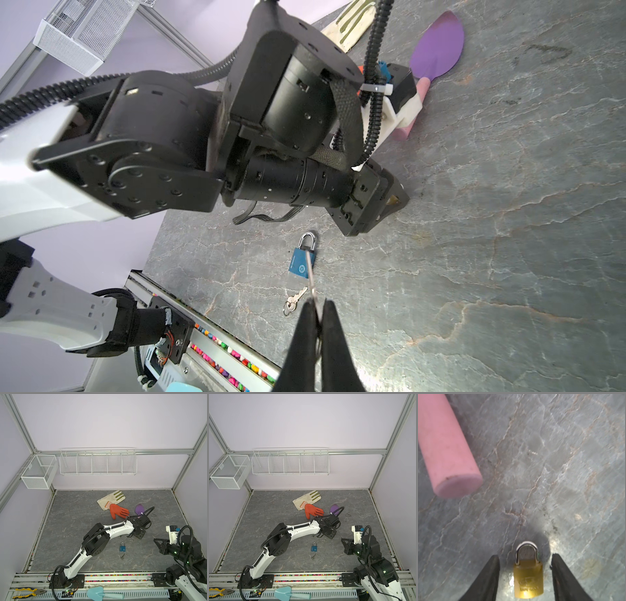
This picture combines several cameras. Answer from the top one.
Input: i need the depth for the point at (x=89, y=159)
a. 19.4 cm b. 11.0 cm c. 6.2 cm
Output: b. 11.0 cm
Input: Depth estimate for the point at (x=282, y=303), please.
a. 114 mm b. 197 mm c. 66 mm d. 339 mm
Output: d. 339 mm
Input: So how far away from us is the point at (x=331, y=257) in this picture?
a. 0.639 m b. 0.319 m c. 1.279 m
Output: b. 0.319 m
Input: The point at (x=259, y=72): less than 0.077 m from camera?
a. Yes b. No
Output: b. No
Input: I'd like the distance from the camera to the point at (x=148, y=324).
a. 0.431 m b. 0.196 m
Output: a. 0.431 m
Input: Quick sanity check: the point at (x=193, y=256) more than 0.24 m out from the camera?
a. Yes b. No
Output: a. Yes
